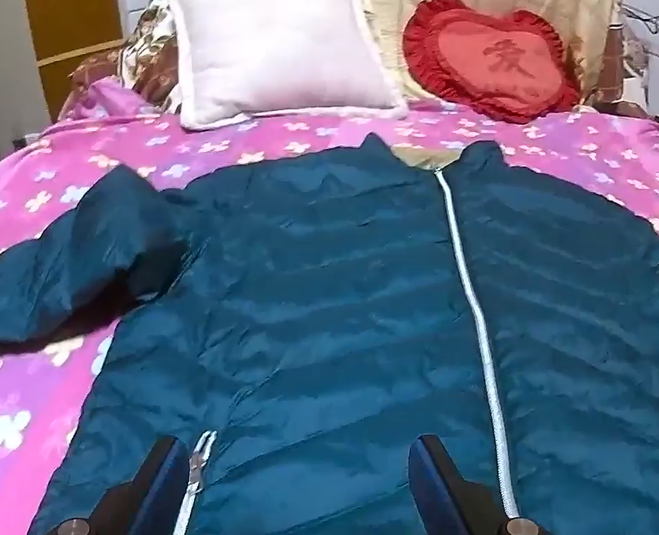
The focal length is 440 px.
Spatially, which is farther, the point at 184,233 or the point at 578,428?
the point at 184,233

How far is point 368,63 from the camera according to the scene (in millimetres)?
791

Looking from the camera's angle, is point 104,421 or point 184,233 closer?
point 104,421

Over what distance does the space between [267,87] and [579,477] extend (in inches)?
28.60

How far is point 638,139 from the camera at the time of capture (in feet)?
2.64

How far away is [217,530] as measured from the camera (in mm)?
185

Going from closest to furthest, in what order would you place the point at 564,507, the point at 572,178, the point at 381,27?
the point at 564,507
the point at 572,178
the point at 381,27

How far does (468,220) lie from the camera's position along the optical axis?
433mm

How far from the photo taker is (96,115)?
77.6 centimetres

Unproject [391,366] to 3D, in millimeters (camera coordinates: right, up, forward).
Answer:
(39, -62, 269)

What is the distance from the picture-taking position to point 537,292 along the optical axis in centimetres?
34.0

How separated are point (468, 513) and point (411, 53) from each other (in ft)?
3.44

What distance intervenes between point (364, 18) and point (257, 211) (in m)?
0.65

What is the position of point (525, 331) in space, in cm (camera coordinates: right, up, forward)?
(14.5, -4.3, 30.0)

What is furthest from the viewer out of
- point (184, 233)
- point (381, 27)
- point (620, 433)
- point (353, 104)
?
point (381, 27)

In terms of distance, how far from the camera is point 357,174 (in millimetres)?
475

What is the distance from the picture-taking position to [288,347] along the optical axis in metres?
0.28

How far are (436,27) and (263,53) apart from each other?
17.94 inches

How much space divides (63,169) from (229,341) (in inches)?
18.96

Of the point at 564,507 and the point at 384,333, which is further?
the point at 384,333

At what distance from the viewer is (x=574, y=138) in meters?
0.78

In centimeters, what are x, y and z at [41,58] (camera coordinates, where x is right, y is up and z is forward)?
(-87.9, 70.4, 105.9)

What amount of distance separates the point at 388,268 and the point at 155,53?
2.610 feet
